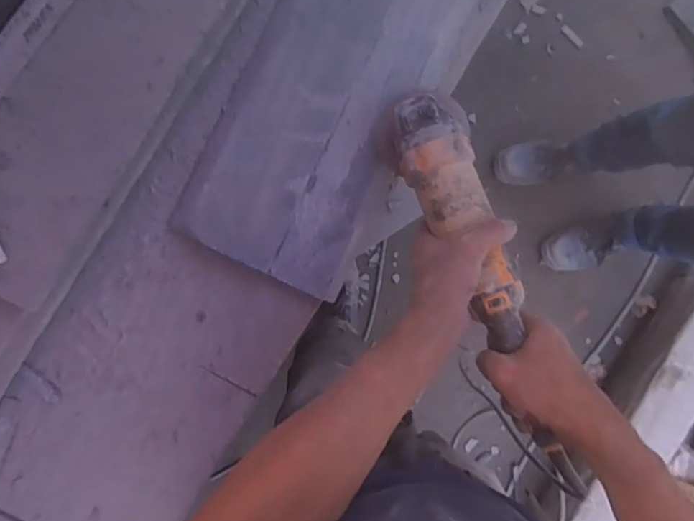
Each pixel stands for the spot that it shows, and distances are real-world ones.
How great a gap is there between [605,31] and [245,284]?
1.330m

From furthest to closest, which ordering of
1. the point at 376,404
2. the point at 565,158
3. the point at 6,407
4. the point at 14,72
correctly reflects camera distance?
the point at 565,158 > the point at 6,407 > the point at 14,72 > the point at 376,404

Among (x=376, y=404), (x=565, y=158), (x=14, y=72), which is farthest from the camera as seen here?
(x=565, y=158)

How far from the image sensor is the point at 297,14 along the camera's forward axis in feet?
1.970

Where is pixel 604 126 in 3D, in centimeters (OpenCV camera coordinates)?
(58.5, -30.6, 114.9)

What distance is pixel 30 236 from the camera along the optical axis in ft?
1.769

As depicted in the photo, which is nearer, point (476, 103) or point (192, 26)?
point (192, 26)

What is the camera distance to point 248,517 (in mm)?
354

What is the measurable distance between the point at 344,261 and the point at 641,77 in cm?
123.1

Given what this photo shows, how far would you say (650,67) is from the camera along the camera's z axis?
138.1cm

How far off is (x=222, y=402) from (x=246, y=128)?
0.327 meters

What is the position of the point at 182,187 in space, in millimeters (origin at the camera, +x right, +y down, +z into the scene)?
(-193, -88, 603)

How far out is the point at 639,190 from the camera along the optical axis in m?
1.376

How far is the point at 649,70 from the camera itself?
1.383 m

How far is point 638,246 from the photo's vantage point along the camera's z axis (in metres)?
1.221

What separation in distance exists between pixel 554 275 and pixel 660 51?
683mm

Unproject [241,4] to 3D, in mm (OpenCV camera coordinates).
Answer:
(-120, -291, 569)

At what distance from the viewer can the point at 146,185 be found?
0.599 meters

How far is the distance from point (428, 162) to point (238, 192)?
0.235 m

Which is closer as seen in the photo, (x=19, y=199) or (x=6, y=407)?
(x=19, y=199)

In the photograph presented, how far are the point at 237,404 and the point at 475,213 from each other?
1.178 ft

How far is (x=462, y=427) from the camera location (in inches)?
54.14

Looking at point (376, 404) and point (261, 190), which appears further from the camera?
point (261, 190)
